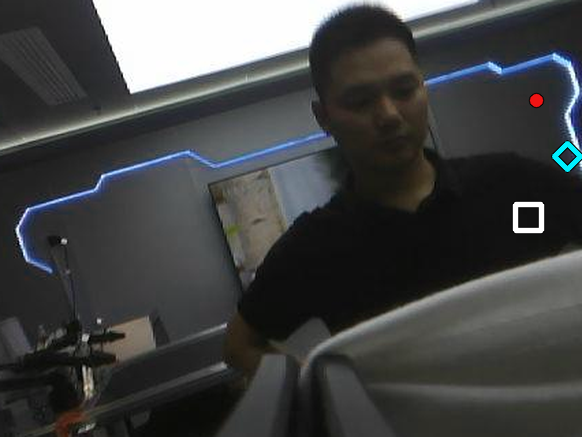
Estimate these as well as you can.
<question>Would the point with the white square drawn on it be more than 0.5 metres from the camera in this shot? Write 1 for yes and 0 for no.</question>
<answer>1</answer>
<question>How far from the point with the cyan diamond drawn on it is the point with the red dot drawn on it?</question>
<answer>Around 0.37 metres</answer>
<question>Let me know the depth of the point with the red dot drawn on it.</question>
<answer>Around 3.93 metres</answer>
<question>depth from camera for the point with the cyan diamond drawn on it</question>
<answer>Around 3.92 metres</answer>
